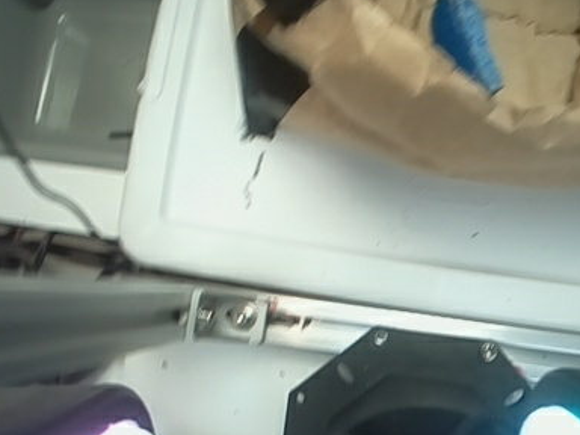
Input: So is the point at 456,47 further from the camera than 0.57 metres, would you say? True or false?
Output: False.
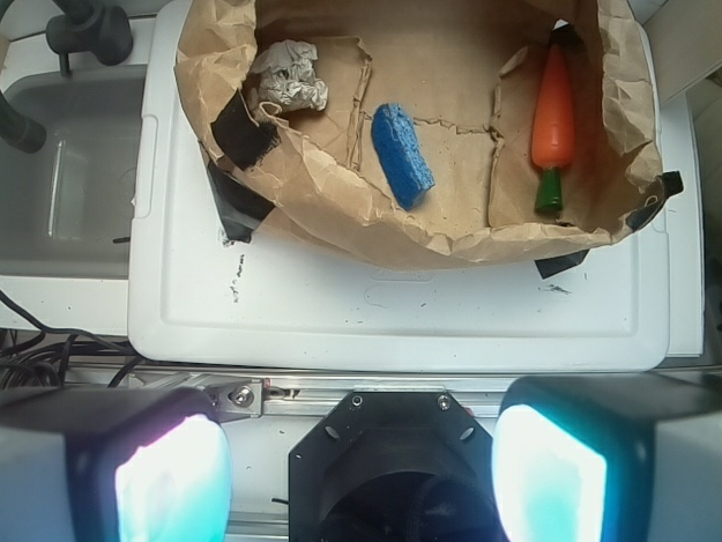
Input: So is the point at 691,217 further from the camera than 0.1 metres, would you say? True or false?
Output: True.
